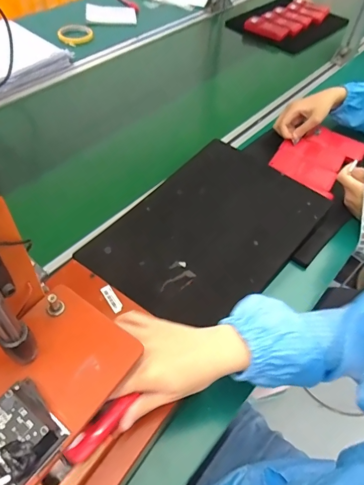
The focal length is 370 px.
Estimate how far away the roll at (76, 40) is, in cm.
103.1
